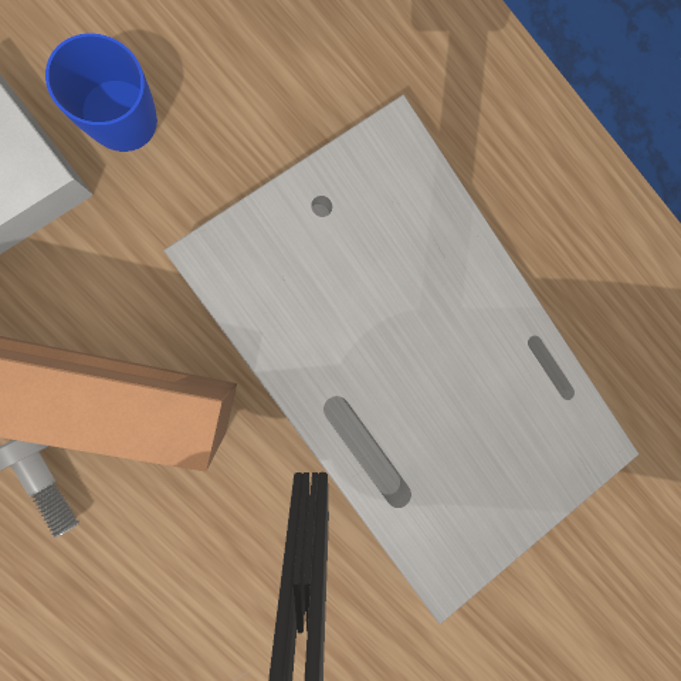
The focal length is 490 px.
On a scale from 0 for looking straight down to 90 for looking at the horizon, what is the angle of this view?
8 degrees

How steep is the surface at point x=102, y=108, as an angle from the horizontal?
0 degrees

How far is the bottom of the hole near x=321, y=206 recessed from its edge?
1.2 cm

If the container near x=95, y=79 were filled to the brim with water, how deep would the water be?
2.7 cm

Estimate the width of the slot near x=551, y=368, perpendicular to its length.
0.6 cm

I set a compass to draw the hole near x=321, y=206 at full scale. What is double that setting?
0.8 cm

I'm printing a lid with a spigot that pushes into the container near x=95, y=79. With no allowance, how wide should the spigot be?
3.0 cm

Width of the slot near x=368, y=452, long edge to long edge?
1.0 cm

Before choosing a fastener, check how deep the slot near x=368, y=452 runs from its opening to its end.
1.7 cm

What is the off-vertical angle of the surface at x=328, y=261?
90 degrees

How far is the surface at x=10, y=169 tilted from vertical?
90 degrees

